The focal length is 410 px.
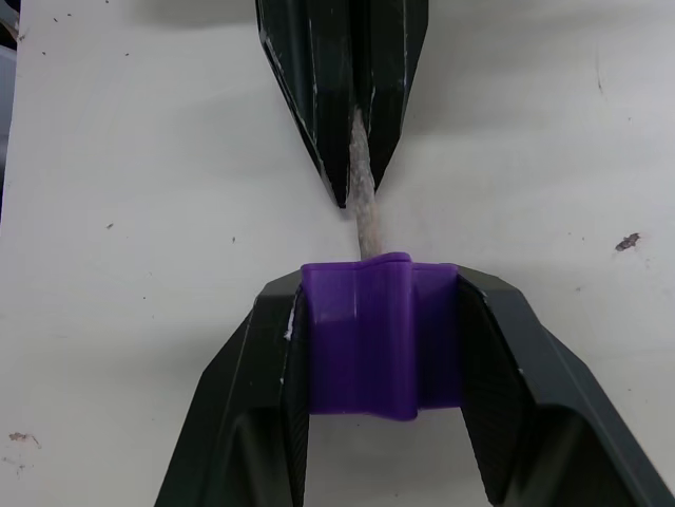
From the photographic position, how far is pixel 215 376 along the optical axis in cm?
6.4

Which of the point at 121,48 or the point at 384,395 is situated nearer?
the point at 384,395

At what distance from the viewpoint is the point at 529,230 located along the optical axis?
0.348 feet

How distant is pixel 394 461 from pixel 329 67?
7.7 centimetres

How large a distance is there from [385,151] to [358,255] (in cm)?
2.7

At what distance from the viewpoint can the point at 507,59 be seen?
0.117 m

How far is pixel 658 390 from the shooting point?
0.317 feet

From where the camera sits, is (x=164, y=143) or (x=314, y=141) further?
(x=164, y=143)

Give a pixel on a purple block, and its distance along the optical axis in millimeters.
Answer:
(381,339), 75 millimeters

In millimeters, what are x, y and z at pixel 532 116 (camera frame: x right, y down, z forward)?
(54, -37, 114)

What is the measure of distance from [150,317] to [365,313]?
2.23 inches

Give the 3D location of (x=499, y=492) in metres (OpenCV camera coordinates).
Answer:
(0.026, 0.039, 0.066)

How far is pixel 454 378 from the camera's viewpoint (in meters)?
0.079

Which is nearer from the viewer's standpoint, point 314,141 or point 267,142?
point 314,141

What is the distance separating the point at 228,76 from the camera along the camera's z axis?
11.7 cm

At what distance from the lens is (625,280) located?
4.06 inches

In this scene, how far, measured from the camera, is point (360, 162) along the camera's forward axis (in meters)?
0.094

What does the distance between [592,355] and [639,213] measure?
0.132 ft
